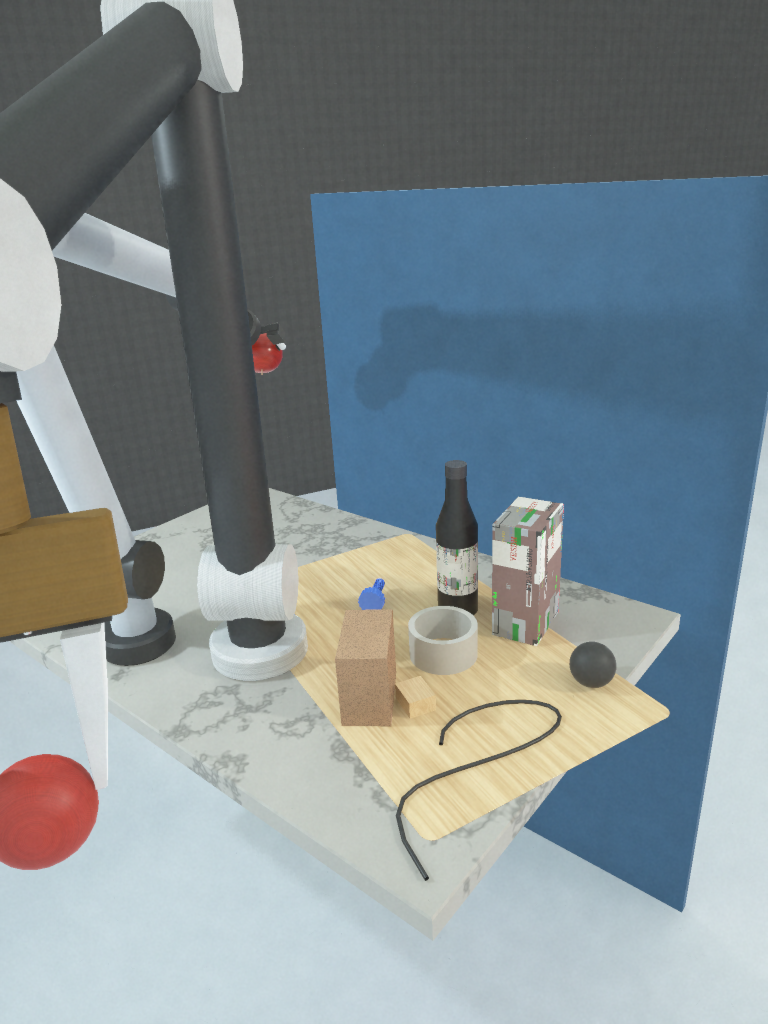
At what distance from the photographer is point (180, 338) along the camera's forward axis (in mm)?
3305

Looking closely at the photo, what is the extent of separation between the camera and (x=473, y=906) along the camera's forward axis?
164.8 centimetres

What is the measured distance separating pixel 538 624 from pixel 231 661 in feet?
1.346

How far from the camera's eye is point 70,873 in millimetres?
1785

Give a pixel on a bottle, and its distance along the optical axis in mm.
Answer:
(457, 543), 1033 mm

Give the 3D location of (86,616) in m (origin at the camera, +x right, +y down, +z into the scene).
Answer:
(-0.183, 0.064, 0.456)

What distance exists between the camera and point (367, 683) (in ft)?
2.815

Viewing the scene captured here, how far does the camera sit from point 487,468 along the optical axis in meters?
1.517

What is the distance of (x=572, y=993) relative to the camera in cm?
146.4

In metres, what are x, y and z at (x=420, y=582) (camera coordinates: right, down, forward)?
(0.058, 0.113, 1.187)

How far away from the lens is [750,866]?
5.582 feet

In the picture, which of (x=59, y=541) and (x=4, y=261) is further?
(x=59, y=541)

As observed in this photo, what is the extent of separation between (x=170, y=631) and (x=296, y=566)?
207 mm

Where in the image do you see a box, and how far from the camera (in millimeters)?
(526, 569), 972 millimeters

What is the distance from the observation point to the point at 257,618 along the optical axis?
96.6cm

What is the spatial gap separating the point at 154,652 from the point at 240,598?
0.182m

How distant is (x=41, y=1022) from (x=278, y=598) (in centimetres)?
118.1

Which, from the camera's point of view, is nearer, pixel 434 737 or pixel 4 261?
pixel 4 261

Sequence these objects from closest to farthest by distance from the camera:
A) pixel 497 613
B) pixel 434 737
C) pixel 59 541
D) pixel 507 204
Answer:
pixel 59 541 < pixel 434 737 < pixel 497 613 < pixel 507 204
